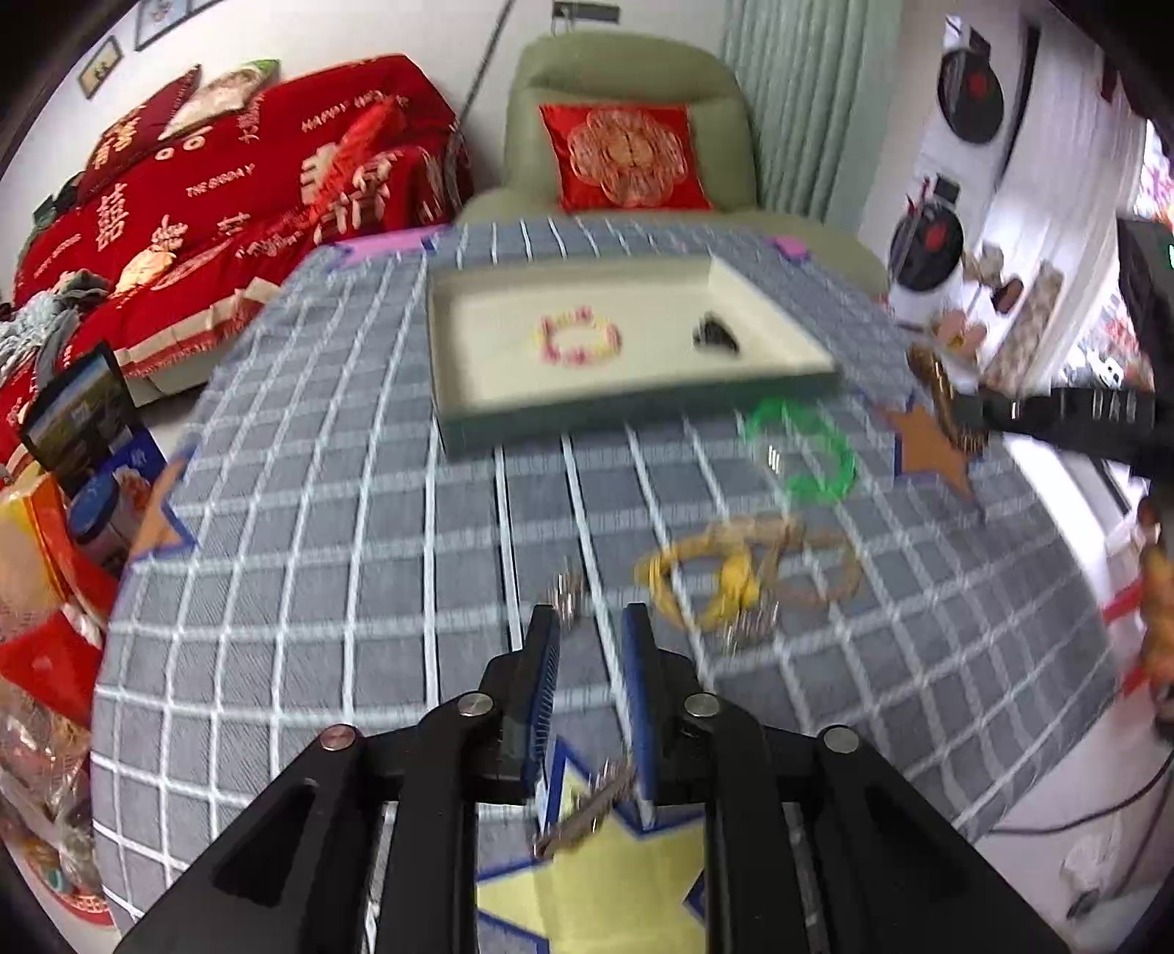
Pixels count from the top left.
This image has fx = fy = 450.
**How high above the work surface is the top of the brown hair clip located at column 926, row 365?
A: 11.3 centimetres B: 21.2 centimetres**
A

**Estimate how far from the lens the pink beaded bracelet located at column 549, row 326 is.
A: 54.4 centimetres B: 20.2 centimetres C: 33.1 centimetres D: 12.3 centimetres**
C

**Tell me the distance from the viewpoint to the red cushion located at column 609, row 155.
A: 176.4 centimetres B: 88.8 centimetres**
B

